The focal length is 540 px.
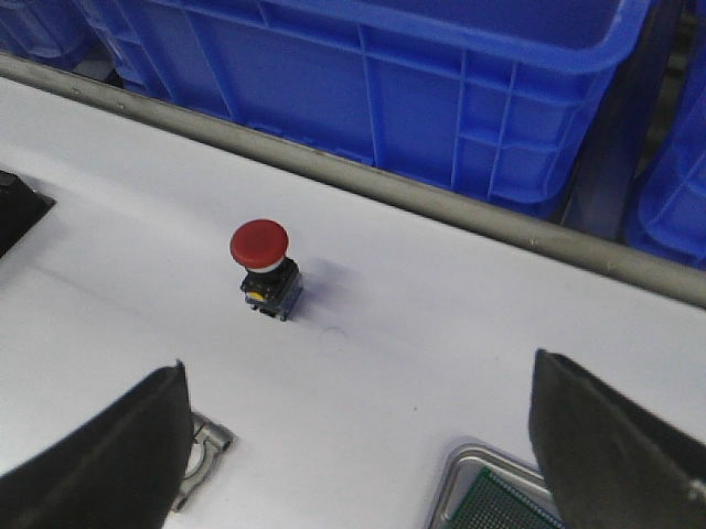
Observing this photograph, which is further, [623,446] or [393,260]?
[393,260]

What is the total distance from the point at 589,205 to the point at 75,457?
385 millimetres

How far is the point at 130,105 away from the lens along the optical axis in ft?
1.701

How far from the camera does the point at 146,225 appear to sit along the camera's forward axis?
1.506 feet

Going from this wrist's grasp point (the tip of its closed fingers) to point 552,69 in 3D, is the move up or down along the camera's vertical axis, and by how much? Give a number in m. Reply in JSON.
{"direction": "up", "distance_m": 0.124}

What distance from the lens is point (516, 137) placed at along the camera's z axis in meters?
0.342

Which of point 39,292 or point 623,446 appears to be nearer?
point 623,446

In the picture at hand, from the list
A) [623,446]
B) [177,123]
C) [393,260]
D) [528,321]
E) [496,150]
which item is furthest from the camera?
[177,123]

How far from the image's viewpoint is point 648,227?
0.368 m

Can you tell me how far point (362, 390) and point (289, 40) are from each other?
0.237 m

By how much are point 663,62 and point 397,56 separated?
25.3cm

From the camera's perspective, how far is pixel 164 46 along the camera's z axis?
0.430m

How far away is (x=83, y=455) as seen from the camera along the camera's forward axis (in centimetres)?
7.9

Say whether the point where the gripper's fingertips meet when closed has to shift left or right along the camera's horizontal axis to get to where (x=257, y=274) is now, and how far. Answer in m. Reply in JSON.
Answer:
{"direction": "left", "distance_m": 0.064}

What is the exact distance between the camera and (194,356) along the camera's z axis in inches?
15.28

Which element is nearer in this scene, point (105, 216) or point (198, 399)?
point (198, 399)

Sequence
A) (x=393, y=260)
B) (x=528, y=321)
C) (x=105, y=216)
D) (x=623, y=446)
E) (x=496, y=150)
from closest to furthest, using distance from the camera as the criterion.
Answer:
(x=623, y=446)
(x=496, y=150)
(x=528, y=321)
(x=393, y=260)
(x=105, y=216)

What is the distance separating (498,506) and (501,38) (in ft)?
0.862

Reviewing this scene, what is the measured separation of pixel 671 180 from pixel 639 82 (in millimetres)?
132

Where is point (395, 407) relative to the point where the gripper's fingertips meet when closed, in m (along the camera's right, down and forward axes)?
(0.027, 0.071, 0.243)

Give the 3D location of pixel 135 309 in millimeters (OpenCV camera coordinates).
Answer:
(-162, 43, 413)

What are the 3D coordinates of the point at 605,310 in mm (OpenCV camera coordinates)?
(182, 42, 391)

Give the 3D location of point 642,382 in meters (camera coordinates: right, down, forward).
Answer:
(0.192, 0.086, 0.360)

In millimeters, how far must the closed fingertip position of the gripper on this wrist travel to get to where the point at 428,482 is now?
246

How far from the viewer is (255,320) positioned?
40.1cm

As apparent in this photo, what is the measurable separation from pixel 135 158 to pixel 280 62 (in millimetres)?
199

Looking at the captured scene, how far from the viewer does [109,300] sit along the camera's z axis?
41.9 cm
